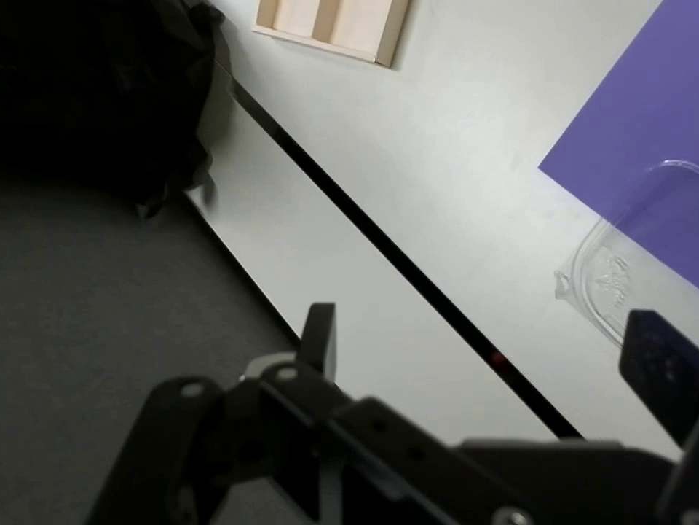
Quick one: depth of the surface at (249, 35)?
about 64.6 centimeters
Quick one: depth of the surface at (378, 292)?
about 56.1 centimeters
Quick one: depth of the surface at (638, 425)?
about 41.4 centimeters
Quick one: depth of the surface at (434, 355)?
about 52.4 centimeters
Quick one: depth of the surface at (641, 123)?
about 39.5 centimeters
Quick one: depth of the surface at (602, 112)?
about 41.1 centimeters
